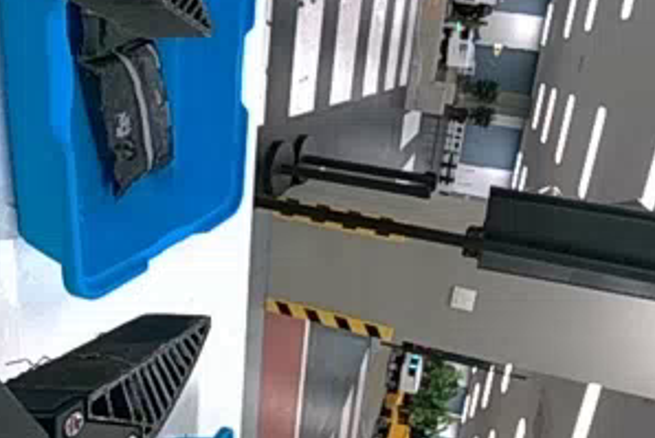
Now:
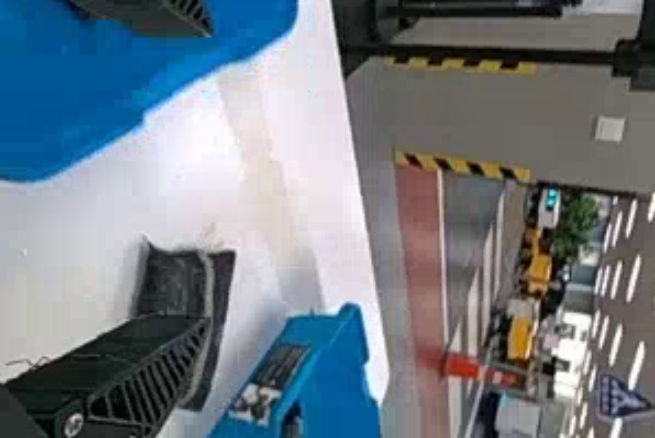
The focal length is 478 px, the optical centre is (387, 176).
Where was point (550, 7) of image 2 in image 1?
[422, 188]
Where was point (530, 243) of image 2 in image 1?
[390, 409]
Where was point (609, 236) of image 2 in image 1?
[467, 408]
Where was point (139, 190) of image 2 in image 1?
[96, 311]
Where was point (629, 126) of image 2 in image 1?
[480, 298]
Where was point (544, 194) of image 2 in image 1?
[407, 357]
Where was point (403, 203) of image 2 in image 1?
[266, 353]
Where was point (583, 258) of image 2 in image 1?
[442, 430]
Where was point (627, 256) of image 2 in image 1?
[483, 432]
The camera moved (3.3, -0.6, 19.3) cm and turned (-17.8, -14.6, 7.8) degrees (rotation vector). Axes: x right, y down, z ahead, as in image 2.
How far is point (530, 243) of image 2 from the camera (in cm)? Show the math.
In image 1: (390, 409)
Lens distortion: small
Without the rotation = (390, 409) rotated by (17.8, 14.6, -7.8) degrees = (530, 240)
Parallax in y = 240 - 243 = -3 px, too small to triangulate
Estimated depth ≈ 1004.5 cm
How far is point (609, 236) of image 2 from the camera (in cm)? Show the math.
In image 1: (467, 408)
Lens distortion: small
Without the rotation = (467, 408) rotated by (17.8, 14.6, -7.8) degrees = (609, 234)
Parallax in y = 234 - 236 = -2 px, too small to triangulate
Estimated depth ≈ 1000.7 cm
